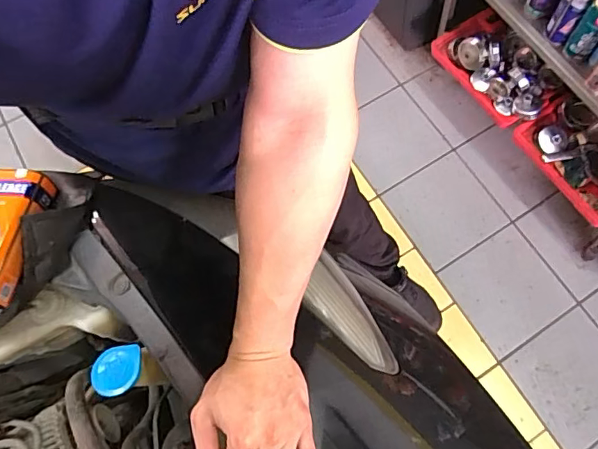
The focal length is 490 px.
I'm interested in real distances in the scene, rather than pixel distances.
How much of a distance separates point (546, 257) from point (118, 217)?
1258 millimetres

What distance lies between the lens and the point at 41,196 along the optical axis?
0.745 metres

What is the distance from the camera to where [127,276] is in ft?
2.164

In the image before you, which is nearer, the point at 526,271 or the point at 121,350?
the point at 121,350

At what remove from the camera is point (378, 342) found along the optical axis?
2.041 feet

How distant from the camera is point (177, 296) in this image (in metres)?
0.630

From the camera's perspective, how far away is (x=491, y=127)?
1.585m

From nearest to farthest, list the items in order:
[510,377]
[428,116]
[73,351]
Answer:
[73,351]
[510,377]
[428,116]

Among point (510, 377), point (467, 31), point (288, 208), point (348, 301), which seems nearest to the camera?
point (288, 208)

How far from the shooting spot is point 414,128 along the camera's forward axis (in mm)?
1623

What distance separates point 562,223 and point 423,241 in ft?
1.473

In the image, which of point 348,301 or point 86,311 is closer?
point 348,301

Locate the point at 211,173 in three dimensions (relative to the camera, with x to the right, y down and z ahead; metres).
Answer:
(-0.110, -0.068, 0.659)

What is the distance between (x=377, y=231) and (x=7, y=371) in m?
0.780

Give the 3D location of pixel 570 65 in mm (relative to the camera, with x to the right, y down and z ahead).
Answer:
(680, -397, 1140)

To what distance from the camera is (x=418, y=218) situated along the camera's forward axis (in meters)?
1.530

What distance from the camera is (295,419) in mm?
498

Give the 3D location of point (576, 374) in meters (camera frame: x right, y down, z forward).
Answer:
(0.789, 0.423, 1.322)

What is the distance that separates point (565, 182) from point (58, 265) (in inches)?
48.46

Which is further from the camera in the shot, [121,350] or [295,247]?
[121,350]

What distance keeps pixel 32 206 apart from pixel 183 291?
264 mm

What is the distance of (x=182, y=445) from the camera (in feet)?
2.468

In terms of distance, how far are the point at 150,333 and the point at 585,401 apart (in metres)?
1.236
